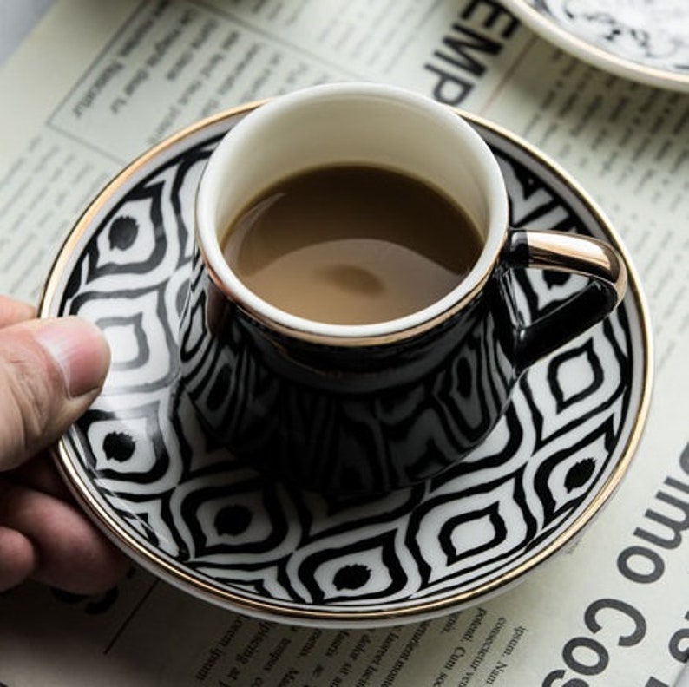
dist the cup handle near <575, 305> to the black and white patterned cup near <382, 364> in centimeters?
~4.6cm

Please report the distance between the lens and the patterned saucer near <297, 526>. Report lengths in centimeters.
~40.5cm

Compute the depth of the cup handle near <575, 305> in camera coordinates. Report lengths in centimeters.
~39.3cm

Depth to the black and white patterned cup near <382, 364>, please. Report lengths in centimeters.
~37.3cm

